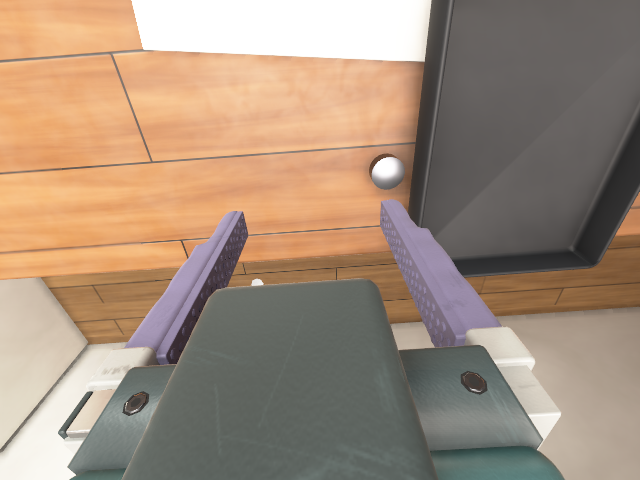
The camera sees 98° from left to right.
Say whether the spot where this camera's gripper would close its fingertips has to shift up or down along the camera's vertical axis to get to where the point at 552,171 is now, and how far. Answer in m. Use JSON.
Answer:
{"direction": "up", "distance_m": 0.073}

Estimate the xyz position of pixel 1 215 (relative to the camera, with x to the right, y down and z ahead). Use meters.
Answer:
(-0.418, -0.032, 0.365)

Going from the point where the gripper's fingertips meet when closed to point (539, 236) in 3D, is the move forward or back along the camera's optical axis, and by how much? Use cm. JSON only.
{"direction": "forward", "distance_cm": 23.1}

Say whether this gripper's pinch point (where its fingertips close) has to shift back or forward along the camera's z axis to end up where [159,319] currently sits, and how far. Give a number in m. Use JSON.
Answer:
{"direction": "back", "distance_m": 0.078}

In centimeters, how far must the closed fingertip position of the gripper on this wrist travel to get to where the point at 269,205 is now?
21.3

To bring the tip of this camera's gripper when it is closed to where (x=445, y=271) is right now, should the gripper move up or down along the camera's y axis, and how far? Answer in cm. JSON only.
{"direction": "down", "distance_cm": 2.5}

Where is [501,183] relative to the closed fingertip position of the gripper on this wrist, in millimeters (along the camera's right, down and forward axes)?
(236, -59, 187)

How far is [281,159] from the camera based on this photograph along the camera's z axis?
0.34 metres

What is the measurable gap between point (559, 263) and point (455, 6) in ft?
1.15

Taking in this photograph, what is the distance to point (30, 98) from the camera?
29.7cm

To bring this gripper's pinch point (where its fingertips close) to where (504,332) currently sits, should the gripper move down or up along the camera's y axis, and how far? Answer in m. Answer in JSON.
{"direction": "down", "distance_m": 0.038}

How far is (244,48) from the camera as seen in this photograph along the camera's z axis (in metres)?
0.28

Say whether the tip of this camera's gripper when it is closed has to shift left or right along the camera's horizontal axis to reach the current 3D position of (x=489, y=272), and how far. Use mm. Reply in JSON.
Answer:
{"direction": "right", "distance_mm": 237}

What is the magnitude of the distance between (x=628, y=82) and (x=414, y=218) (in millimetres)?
264

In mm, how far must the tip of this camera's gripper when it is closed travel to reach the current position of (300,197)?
202

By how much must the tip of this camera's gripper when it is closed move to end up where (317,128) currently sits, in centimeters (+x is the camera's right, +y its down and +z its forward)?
(0.1, -11.6, 15.3)

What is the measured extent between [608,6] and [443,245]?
285 millimetres

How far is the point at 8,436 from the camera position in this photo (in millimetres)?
1157

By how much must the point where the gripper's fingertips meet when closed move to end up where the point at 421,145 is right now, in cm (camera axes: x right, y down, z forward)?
(11.7, -9.1, 14.0)

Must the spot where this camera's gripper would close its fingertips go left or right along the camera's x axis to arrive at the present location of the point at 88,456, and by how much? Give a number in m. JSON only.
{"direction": "left", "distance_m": 0.036}
